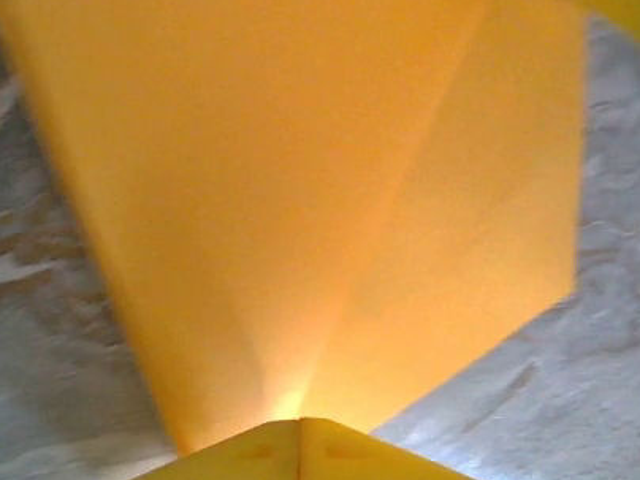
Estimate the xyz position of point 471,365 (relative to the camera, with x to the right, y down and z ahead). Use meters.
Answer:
(0.032, 0.027, 0.136)

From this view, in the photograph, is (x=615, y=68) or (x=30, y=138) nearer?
(x=30, y=138)

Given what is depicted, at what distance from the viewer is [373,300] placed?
0.111 metres

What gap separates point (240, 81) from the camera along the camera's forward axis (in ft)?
0.265

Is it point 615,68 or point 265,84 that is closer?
point 265,84

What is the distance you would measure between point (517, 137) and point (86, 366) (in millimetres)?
85

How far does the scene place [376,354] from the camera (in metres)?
0.117

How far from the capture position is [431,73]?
10.0 cm

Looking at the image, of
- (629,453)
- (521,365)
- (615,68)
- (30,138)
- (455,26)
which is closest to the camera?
(30,138)

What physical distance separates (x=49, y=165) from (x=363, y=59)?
4.7 cm

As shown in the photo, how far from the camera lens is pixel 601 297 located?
0.158m

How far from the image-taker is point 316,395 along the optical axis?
0.365 ft

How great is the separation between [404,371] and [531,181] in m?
0.045

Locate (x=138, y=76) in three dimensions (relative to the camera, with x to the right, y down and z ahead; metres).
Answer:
(-0.022, -0.020, 0.073)

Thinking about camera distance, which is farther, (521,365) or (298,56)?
(521,365)

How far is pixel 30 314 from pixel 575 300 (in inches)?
4.84

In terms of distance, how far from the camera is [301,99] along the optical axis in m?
0.088

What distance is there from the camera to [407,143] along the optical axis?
10.3cm

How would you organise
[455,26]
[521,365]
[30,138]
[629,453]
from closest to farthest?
[30,138] < [455,26] < [521,365] < [629,453]

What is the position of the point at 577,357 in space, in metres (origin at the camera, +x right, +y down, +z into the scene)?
(0.065, 0.030, 0.162)

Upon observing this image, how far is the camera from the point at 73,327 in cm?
8.1
